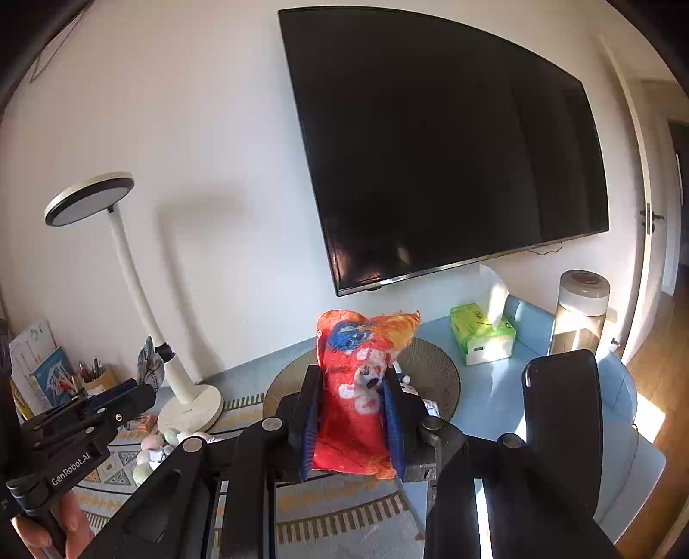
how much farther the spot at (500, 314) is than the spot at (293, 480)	34 cm
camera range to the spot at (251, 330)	52 cm
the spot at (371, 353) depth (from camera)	11 cm
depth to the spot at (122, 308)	43 cm
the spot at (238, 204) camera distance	43 cm
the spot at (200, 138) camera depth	37 cm
